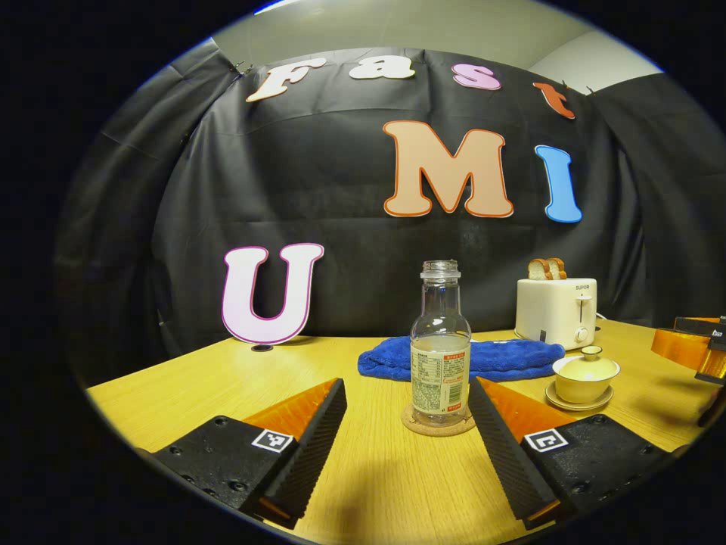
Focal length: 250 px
Range to the spot at pixel (314, 397)?

4.7 inches

Range to the spot at pixel (418, 214)?

22.3 inches

Range to the spot at pixel (317, 151)?

24.2 inches

Range to the spot at pixel (448, 218)?

22.0 inches

Range to the spot at pixel (490, 250)?

21.7 inches

Range to the spot at pixel (417, 167)?

22.1 inches

Find the distance between the spot at pixel (347, 444) and the camera.

7.6 inches

Using depth, how far is the spot at pixel (314, 397) from the spot at pixel (448, 218)?

21.8 inches

